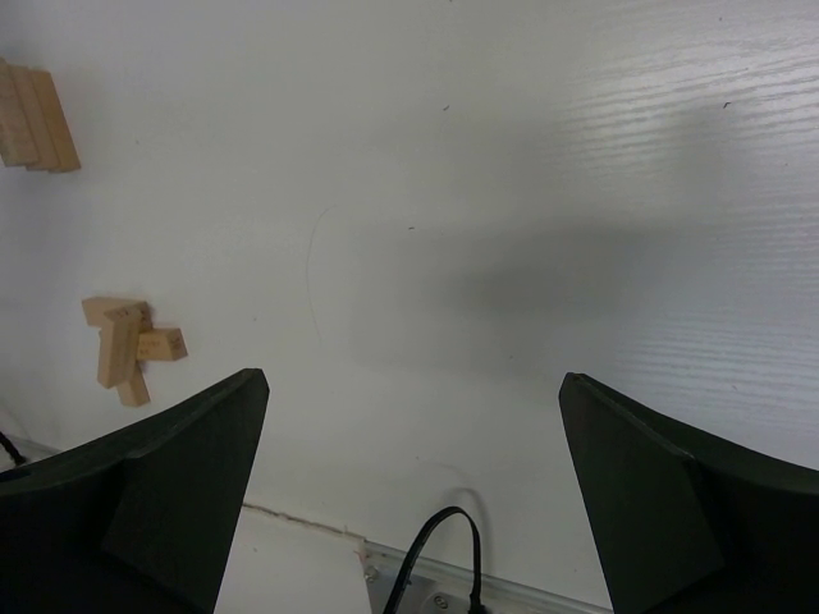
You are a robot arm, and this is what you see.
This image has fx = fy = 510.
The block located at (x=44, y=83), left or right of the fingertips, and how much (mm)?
It's 289 mm to the left.
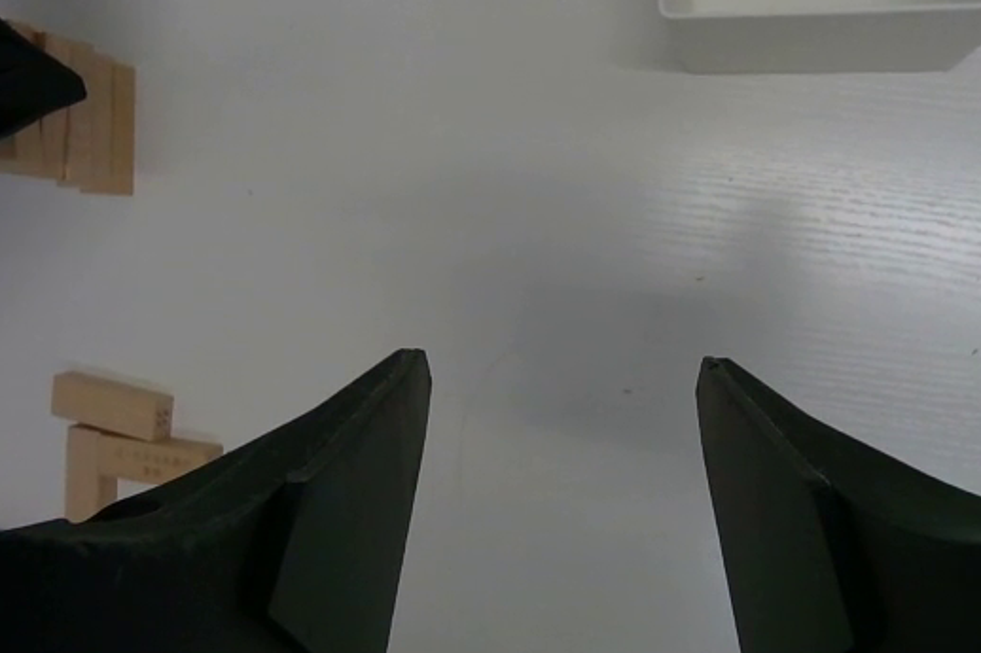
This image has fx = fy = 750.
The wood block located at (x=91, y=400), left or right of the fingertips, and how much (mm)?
It's 279 mm to the left.
